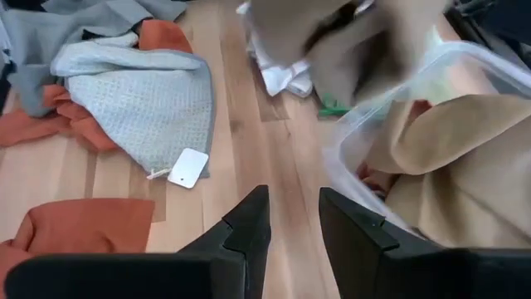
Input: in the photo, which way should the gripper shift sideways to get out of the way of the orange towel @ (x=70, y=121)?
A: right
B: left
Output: A
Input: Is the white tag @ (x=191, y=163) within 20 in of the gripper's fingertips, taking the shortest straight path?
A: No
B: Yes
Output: B
